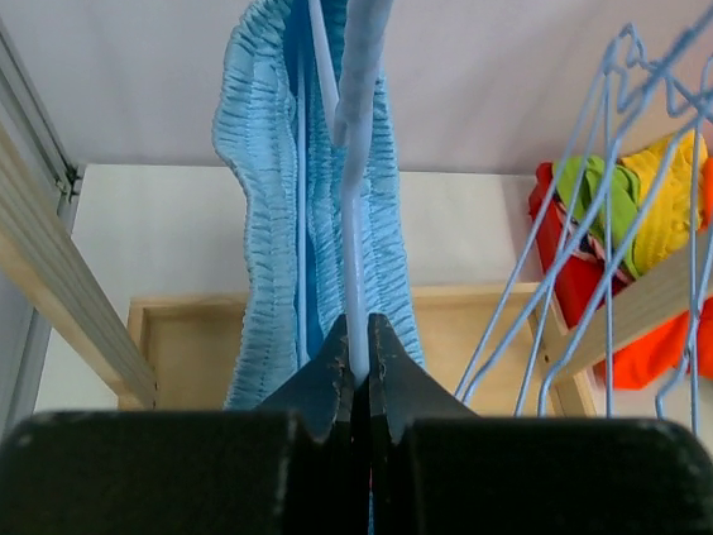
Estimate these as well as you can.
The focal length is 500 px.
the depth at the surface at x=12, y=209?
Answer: About 9.6 inches.
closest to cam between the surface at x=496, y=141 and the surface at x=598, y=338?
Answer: The surface at x=598, y=338.
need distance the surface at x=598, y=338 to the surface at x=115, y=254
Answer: About 24.9 inches.
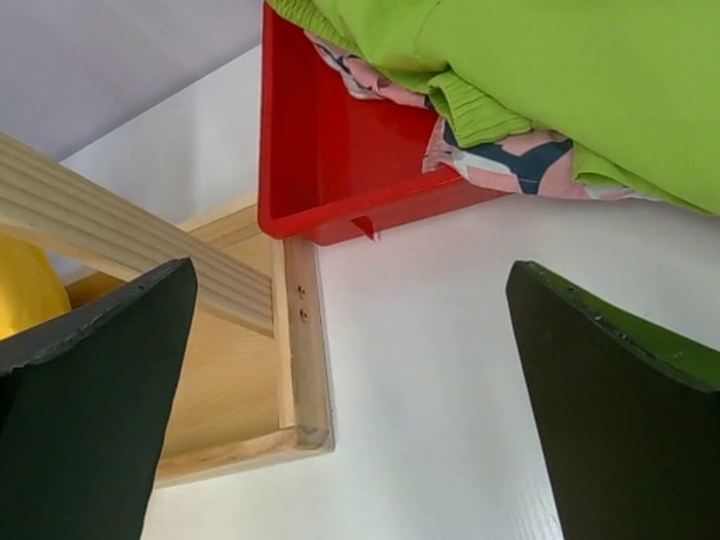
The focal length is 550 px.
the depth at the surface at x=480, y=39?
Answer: About 13.5 inches.
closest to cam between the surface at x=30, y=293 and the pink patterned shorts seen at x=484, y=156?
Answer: The pink patterned shorts seen at x=484, y=156.
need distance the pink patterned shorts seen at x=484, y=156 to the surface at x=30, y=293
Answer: About 14.6 inches.
